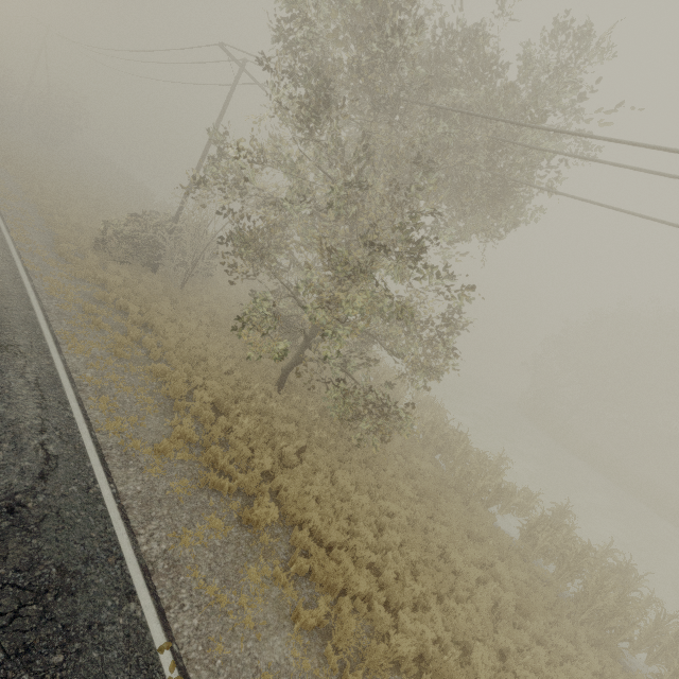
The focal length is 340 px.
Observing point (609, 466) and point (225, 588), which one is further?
point (609, 466)

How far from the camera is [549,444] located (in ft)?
102

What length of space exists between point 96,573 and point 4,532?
1573mm

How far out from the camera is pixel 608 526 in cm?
2075

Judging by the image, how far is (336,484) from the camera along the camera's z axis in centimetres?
1067

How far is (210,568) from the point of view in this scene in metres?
6.75

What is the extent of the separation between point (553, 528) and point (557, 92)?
46.8 ft

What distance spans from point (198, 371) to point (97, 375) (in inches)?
126

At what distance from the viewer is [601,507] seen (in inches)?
904

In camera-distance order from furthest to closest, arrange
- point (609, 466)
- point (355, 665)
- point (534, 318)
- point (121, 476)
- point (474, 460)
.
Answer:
point (534, 318) > point (609, 466) > point (474, 460) > point (121, 476) > point (355, 665)

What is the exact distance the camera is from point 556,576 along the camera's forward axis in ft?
39.2

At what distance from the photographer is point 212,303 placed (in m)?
19.0

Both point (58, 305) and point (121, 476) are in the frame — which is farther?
point (58, 305)

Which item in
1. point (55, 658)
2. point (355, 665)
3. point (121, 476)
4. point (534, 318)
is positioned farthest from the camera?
point (534, 318)

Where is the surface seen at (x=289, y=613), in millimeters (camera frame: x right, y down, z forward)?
(-995, 5415, 6703)

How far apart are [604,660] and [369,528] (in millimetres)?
7494

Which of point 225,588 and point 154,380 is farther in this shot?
point 154,380

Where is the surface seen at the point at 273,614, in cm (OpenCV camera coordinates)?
(-128, 531, 654)

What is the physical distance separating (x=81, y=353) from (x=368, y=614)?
10.7 m

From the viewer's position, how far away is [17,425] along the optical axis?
7.20m
